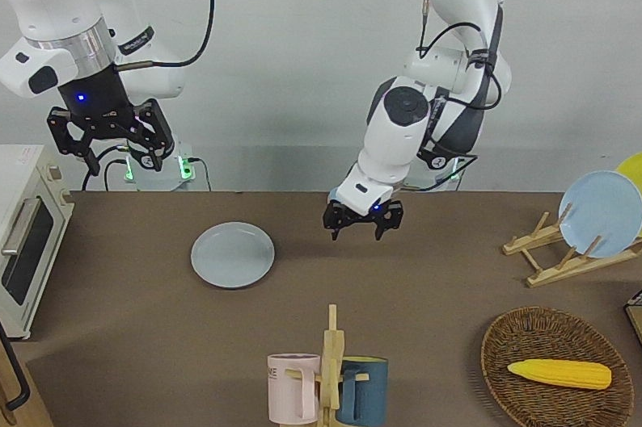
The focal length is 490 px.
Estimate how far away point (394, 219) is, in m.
0.98
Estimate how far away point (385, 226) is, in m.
1.00
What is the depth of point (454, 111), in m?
0.80
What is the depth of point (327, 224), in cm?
97.6
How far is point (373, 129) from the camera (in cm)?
76.9
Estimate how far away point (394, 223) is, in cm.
99.2
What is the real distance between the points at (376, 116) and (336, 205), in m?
0.22
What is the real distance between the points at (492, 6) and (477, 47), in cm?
6.4
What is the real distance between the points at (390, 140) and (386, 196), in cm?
12.3
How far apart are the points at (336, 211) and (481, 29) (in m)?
0.38
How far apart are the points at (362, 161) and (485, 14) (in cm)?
30.5
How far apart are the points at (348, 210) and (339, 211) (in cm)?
1.9
